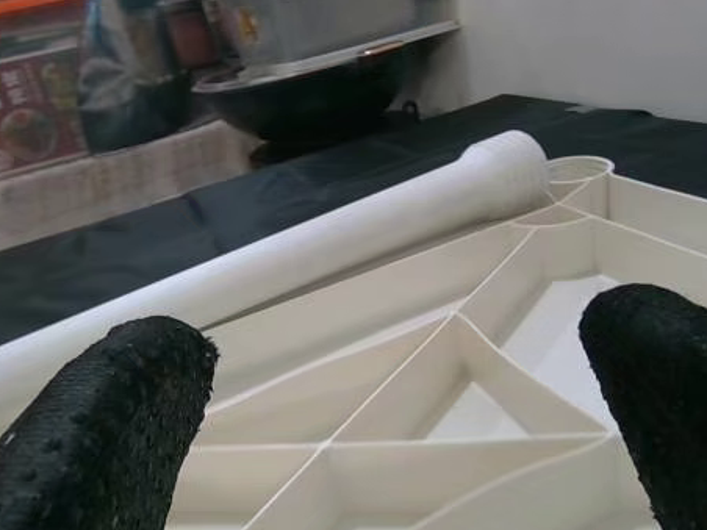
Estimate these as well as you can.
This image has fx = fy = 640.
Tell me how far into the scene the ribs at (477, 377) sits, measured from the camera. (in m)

0.28 m

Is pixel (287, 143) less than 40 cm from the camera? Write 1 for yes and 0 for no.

0

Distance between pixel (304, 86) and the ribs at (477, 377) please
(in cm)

66 cm

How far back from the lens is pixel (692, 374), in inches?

3 in

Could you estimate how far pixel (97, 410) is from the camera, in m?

0.07 m

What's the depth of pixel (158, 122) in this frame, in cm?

117 cm

